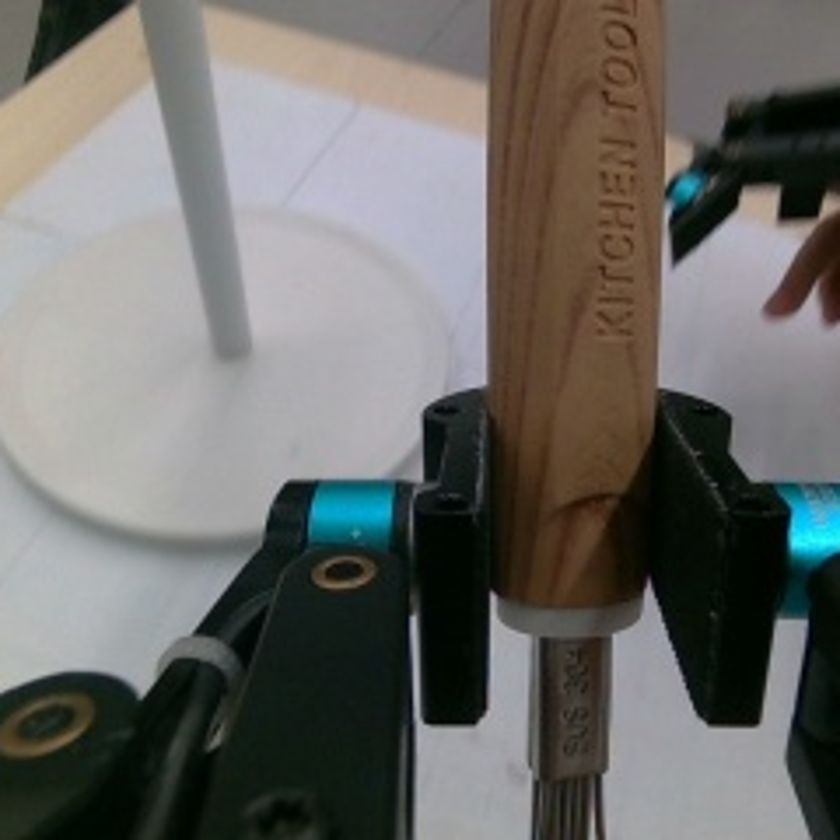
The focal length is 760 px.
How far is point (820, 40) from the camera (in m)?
2.11
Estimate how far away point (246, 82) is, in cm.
51.1
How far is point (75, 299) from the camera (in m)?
0.36
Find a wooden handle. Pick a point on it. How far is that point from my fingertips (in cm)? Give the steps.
Where the fingertips would meet: pixel (562, 470), depth ≈ 11.4 cm
Wooden handle: pixel (575, 47), depth ≈ 8.2 cm
Forward = object depth - fingertip depth = 8.2 - 11.4 = -3.2 cm
Right of the fingertips ≈ -0.1 cm
Down from the fingertips ≈ -4.8 cm
Total distance = √(forward² + right² + down²) = √((-3.2)² + (-0.1)² + (-4.8)²) = 5.8 cm
